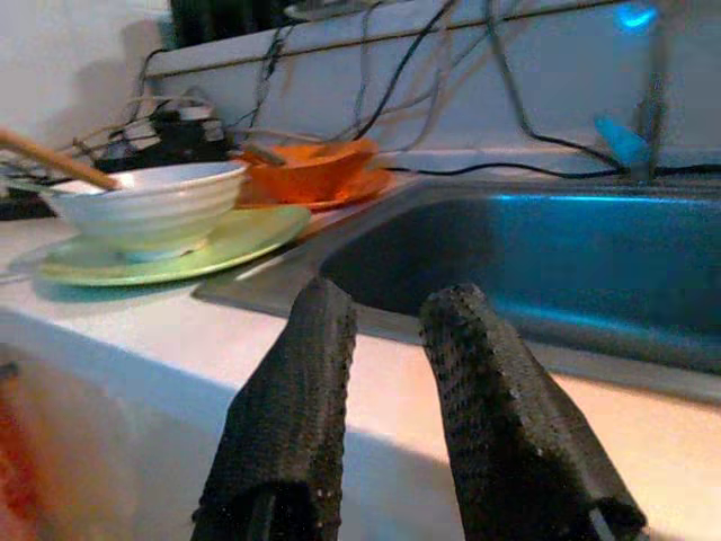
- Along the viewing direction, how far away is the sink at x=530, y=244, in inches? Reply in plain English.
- Along the camera's viewing axis, the sink at x=530, y=244 is 21.8 inches out.
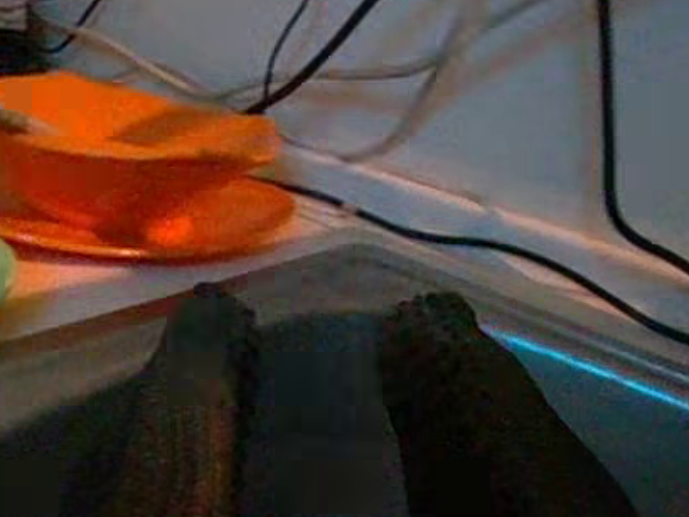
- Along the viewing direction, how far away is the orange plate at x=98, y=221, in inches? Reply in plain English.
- Along the camera's viewing axis, the orange plate at x=98, y=221 is 13.6 inches out.
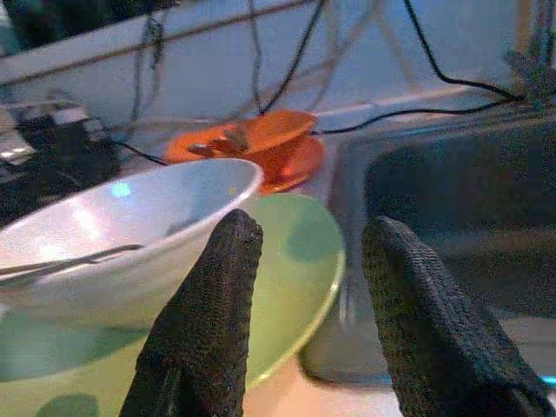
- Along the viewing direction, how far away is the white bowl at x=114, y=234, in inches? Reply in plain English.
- Along the camera's viewing axis, the white bowl at x=114, y=234 is 9.7 inches out.
